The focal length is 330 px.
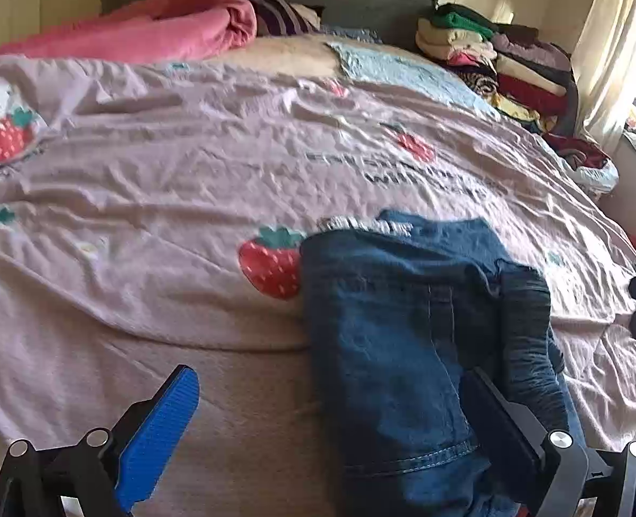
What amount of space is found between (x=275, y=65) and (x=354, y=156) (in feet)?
1.782

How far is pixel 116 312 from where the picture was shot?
6.59 inches

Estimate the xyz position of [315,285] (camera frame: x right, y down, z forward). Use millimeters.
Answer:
(-1, 15, 174)

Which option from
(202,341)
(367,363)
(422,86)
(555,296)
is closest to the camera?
(367,363)

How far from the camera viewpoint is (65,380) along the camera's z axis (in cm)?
13.4

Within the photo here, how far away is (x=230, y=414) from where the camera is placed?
5.82 inches

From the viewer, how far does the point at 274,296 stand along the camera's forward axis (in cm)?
20.0

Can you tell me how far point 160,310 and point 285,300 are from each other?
0.253ft

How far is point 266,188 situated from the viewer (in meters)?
0.284

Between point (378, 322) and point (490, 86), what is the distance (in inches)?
68.23

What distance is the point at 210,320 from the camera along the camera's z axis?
18.0 cm

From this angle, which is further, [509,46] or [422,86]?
[509,46]

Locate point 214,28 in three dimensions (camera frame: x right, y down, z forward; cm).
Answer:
(-29.8, -66.3, 72.6)

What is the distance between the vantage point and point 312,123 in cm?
40.0

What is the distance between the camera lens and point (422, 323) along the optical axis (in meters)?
0.161

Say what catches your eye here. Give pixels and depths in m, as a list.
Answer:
- strawberry-print duvet (147, 170): 0.274 m
- jeans (417, 356): 0.148 m

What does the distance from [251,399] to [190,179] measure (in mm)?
204

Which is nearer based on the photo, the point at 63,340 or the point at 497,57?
the point at 63,340
